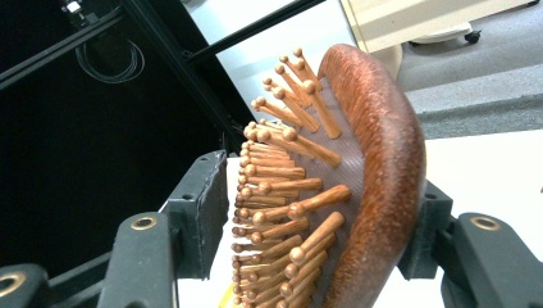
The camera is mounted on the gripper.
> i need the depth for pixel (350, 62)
approximately 83 millimeters
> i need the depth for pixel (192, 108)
approximately 1498 millimeters
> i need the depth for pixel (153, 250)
approximately 64 millimeters
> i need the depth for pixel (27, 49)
approximately 1015 millimeters
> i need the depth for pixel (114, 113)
approximately 1243 millimeters
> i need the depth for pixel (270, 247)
approximately 88 millimeters
